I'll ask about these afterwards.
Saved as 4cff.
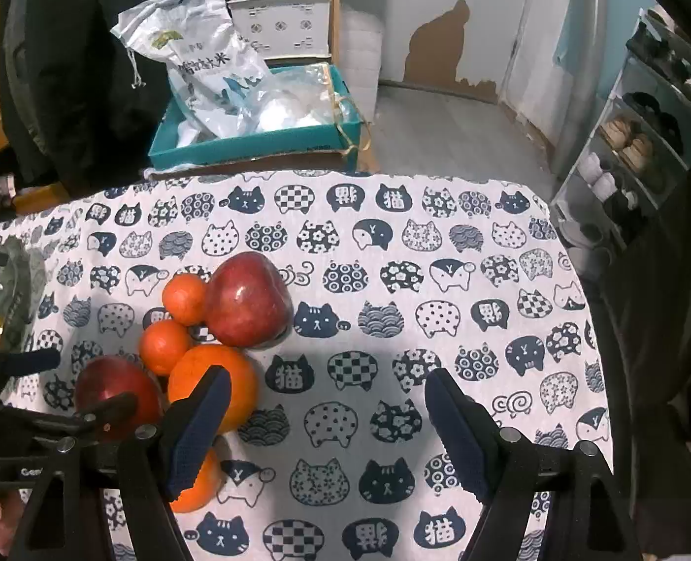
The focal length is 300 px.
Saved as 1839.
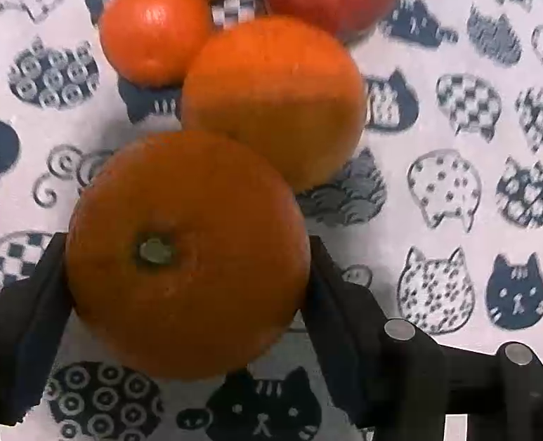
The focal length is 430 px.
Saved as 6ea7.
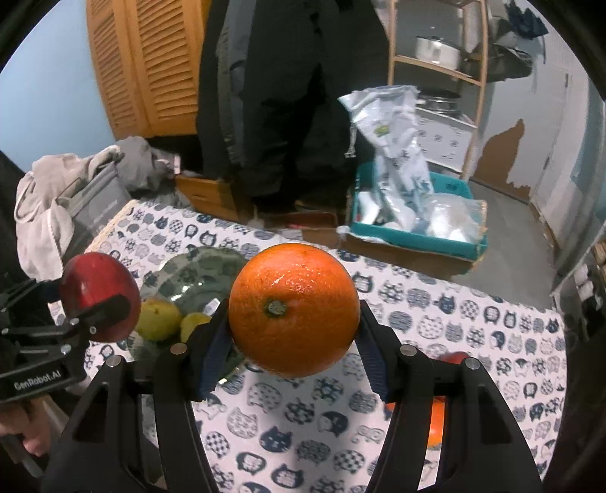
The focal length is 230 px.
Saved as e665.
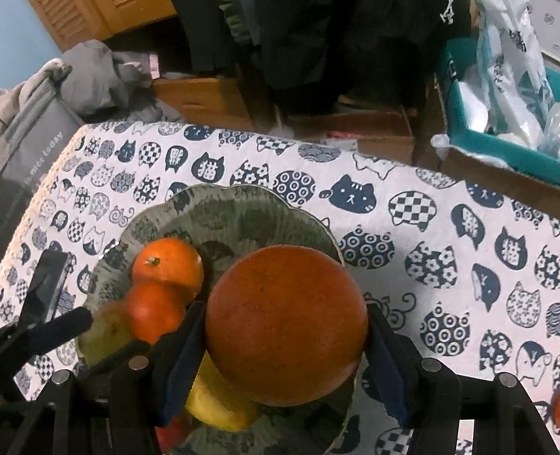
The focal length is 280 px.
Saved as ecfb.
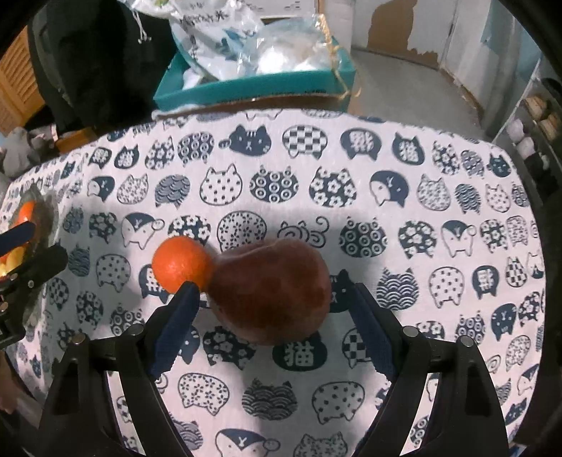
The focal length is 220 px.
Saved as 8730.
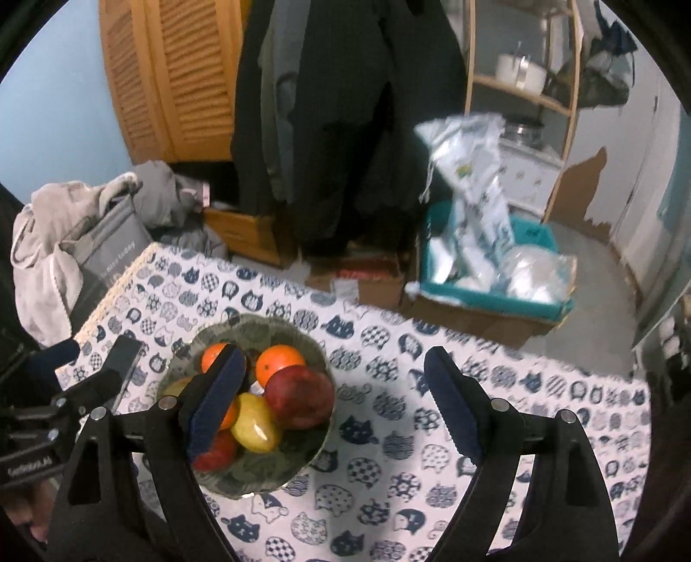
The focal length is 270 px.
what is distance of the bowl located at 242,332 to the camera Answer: 38.8 cm
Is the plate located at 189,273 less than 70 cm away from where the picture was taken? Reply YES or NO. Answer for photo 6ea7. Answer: YES
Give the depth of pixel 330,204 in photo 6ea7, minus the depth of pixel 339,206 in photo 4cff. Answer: 53.2 cm
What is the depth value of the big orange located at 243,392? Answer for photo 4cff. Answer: 17.7 cm
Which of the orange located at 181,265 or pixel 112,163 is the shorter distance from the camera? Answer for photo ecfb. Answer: the orange located at 181,265
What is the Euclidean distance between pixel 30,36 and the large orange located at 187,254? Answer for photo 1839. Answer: 15.0 cm
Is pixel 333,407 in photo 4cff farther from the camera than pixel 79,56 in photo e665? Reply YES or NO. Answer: NO
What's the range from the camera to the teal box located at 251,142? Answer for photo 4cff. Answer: 41.3 cm
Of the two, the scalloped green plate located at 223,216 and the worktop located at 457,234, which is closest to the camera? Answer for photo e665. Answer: the worktop
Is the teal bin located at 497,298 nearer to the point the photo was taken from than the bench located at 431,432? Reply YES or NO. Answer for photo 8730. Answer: NO
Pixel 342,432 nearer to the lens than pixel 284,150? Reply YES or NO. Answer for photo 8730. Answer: YES
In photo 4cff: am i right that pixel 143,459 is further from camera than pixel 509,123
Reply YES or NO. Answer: NO
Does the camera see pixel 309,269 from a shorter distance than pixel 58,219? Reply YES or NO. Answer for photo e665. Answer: YES
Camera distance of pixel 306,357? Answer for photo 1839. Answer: 15.5 cm
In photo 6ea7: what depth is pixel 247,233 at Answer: 43.6 cm
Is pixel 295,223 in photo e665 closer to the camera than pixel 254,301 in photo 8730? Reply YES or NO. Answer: YES
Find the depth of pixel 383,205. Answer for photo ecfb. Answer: 17.6 cm
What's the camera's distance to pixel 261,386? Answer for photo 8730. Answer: 30.5 cm
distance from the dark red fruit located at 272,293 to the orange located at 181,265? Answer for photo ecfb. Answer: 6.8 cm
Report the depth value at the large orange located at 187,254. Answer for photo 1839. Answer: 8.4 cm
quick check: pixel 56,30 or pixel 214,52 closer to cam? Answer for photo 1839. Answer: pixel 214,52
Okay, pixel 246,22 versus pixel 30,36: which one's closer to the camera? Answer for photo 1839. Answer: pixel 246,22
